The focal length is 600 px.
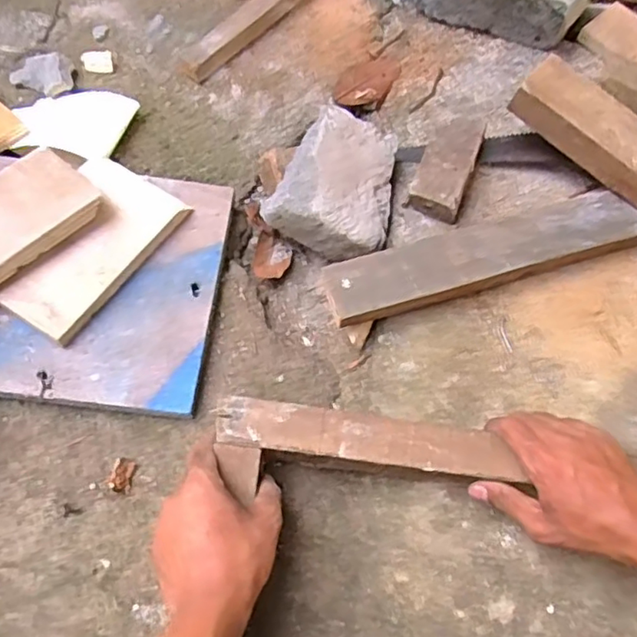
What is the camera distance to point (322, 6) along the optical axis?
2.544 ft

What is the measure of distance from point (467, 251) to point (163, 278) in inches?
11.50

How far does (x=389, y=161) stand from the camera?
631 mm

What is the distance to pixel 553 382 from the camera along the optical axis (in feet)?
1.894

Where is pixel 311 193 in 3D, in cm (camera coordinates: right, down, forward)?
(-0.6, -12.1, 58.3)

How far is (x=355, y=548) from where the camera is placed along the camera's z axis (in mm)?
513

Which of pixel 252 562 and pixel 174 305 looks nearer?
pixel 252 562

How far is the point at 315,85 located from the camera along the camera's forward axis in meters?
0.722

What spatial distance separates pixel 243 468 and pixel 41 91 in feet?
1.641

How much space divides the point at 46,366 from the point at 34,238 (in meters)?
0.115

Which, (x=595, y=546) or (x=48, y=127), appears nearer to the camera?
(x=595, y=546)

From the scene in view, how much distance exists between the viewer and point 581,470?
44.3cm

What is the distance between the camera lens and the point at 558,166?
2.158ft

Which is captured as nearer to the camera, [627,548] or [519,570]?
[627,548]

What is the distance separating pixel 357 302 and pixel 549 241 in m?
0.199

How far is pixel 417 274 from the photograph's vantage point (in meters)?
0.576

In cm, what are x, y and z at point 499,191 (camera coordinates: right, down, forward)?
(19.7, -13.9, 65.8)

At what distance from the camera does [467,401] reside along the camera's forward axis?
561 mm

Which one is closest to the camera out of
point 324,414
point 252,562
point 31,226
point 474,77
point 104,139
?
point 252,562

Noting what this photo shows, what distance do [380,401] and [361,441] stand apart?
92 millimetres

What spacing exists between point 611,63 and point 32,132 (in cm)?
65.4

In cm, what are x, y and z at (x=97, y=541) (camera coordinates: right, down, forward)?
(-18.0, 18.1, 49.1)

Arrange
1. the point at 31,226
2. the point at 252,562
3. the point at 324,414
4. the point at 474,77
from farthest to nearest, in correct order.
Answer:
1. the point at 474,77
2. the point at 31,226
3. the point at 324,414
4. the point at 252,562
